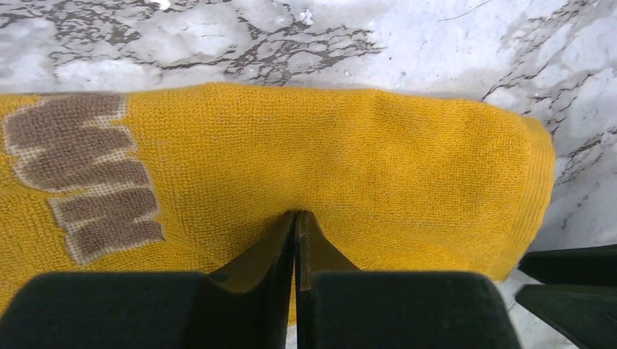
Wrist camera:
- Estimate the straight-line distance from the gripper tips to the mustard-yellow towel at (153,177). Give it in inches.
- My estimate: 2.5 inches.
